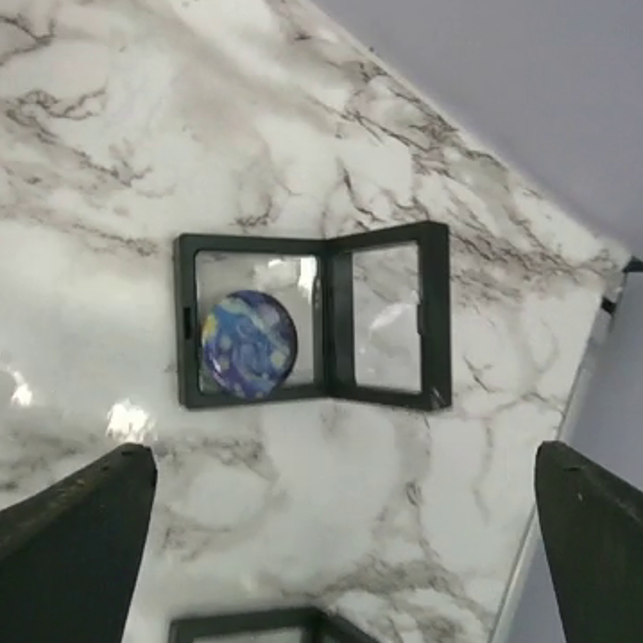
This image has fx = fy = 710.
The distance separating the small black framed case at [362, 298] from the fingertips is 19 cm.
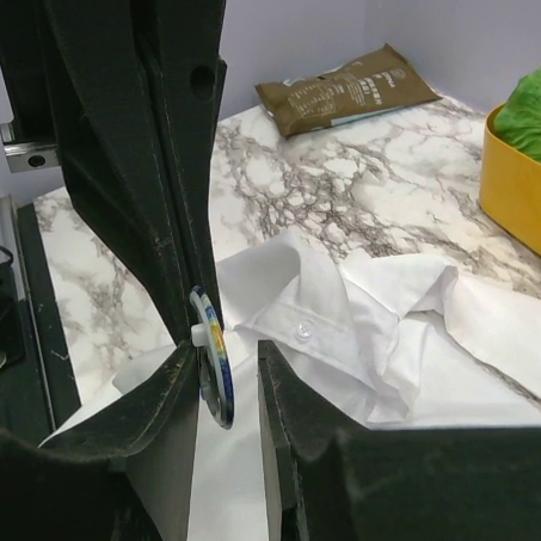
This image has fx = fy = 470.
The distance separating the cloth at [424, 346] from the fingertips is 37 cm.
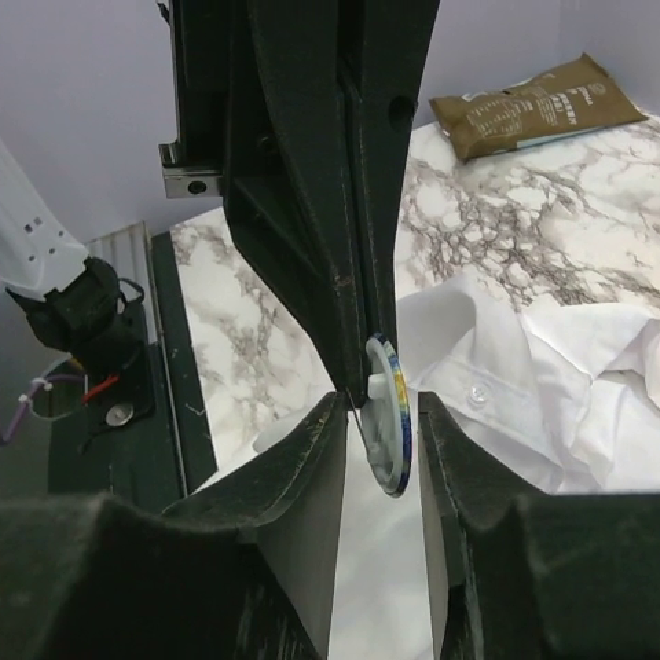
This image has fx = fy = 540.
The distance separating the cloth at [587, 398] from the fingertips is 28 cm.
